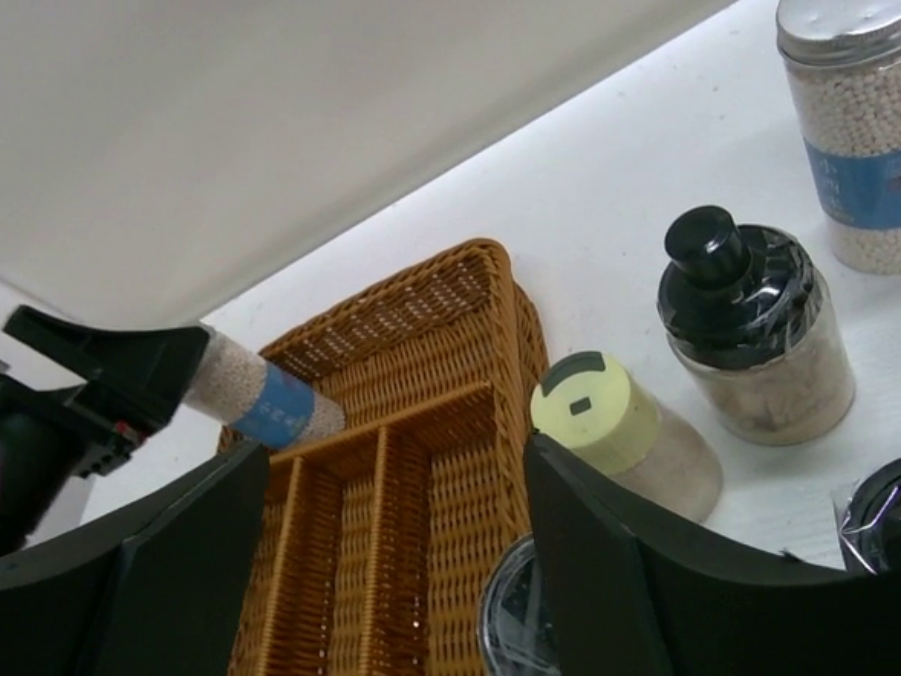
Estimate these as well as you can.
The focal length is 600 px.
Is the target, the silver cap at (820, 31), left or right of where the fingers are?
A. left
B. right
B
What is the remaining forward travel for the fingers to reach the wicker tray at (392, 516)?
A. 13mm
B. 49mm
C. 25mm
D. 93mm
D
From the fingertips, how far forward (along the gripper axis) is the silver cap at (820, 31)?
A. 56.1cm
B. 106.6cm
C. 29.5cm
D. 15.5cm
D
